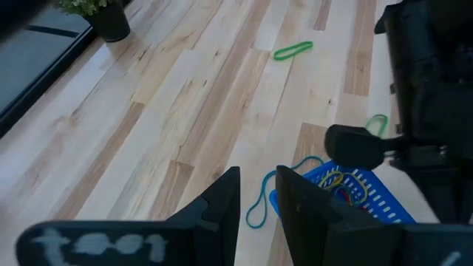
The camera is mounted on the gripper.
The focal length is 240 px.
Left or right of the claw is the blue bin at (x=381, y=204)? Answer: right
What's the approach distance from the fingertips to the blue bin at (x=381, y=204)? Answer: 11.8 centimeters
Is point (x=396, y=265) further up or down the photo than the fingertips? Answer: down
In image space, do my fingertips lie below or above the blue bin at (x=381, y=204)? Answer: above
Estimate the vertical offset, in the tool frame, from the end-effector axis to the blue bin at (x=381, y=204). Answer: 10.1 centimeters down
